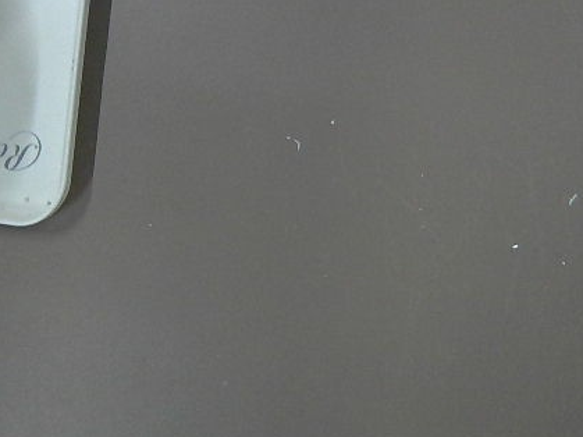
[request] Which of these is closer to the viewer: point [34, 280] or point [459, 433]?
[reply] point [459, 433]
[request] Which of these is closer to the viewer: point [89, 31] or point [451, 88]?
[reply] point [451, 88]
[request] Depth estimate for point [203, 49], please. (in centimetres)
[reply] 41.3 centimeters
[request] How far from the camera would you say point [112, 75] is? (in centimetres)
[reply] 43.1 centimeters
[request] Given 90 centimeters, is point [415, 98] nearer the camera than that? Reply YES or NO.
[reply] YES
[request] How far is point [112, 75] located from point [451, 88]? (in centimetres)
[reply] 22.1 centimeters
